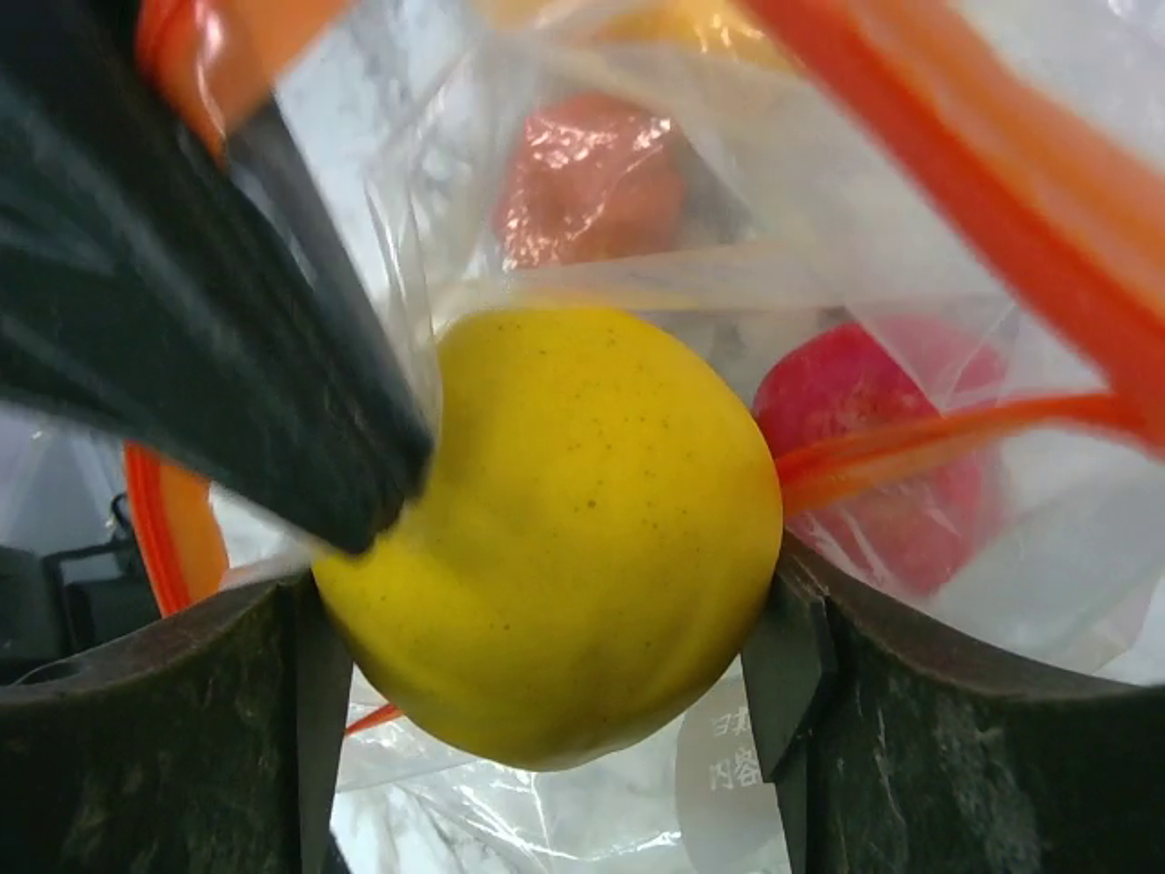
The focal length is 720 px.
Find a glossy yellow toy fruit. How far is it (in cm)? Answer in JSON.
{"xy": [565, 528], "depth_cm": 9.4}
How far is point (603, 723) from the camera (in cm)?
10.1
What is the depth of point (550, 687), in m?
0.096
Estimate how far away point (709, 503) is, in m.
0.101
